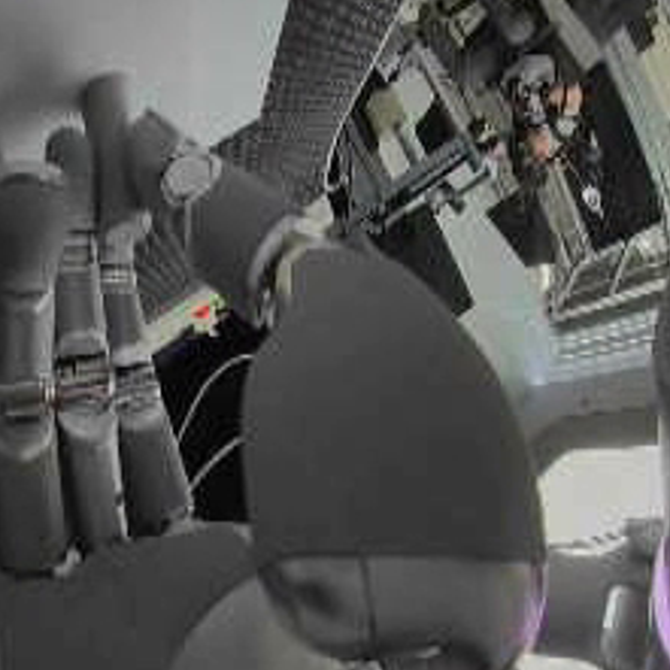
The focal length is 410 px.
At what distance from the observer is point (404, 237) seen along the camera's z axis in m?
1.40

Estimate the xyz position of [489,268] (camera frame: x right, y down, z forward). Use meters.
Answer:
(1.528, -0.486, 3.966)

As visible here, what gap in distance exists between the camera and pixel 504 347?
4144mm

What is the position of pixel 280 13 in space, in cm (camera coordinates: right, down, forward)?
(-1.6, -10.7, 14.9)

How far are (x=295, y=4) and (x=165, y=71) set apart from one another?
0.230 feet

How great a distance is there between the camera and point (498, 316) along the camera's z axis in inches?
160.60

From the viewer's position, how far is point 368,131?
4.258 ft

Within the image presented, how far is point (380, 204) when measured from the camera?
4.239 ft

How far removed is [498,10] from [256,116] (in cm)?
276.8

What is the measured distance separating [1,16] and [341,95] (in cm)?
27.7

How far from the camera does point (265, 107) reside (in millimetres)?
234

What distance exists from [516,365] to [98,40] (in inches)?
178.55

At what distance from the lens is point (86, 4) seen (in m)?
0.07

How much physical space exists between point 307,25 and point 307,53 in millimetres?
26

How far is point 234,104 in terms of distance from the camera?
0.20 meters

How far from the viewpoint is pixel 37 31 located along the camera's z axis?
0.07m

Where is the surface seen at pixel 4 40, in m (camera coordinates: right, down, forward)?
(-0.074, -0.057, 0.063)
